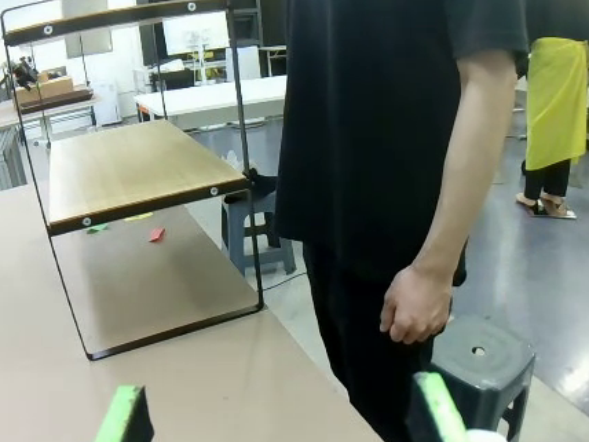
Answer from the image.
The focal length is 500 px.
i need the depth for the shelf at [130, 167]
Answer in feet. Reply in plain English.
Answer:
The shelf at [130, 167] sits 1.9 feet from the camera.
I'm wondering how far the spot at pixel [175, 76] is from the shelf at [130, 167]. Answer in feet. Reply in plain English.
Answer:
Measured point to point, the shelf at [130, 167] and the spot at pixel [175, 76] are 18.1 feet apart.
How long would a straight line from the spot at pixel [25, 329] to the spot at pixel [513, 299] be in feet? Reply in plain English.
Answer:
Going straight from the spot at pixel [25, 329] to the spot at pixel [513, 299] covers 7.0 feet.
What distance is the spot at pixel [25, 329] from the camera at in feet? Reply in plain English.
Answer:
Seen from the camera, the spot at pixel [25, 329] lies at a depth of 1.8 feet.
